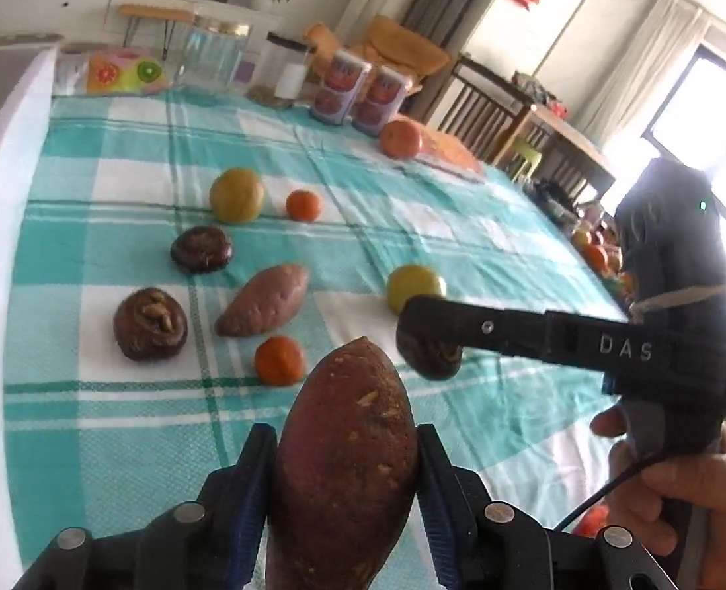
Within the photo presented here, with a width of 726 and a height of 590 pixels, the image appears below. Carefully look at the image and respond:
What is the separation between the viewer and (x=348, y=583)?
78 mm

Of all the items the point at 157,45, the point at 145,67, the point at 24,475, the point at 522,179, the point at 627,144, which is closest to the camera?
the point at 24,475

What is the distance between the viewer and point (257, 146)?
46.9cm

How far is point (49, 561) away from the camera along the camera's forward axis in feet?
0.15

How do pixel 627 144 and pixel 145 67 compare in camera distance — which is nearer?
pixel 145 67

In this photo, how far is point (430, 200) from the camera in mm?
589

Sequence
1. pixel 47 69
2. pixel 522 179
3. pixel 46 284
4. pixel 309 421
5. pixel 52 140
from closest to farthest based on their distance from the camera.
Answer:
pixel 309 421 < pixel 46 284 < pixel 47 69 < pixel 52 140 < pixel 522 179

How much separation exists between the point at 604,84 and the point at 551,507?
148.06 inches

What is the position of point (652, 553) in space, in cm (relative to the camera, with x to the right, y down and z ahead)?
(14.5, 12.0, 13.0)

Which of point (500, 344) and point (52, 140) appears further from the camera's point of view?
point (52, 140)

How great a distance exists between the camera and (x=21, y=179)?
21.4cm

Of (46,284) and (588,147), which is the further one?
(588,147)

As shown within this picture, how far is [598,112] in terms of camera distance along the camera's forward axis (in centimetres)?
286.3

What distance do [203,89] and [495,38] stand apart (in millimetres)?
2562

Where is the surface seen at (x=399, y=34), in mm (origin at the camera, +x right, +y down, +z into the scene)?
(251, -1652, 2205)

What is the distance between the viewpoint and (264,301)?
0.25 meters

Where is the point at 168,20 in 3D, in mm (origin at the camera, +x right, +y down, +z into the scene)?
(-1184, -1776, 1944)

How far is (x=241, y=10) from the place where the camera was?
2145 millimetres

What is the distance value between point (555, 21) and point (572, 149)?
44.32 inches

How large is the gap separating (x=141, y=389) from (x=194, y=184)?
0.23 m

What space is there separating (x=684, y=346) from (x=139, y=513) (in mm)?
245

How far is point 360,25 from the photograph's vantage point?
2428 mm

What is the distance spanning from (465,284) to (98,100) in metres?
0.51
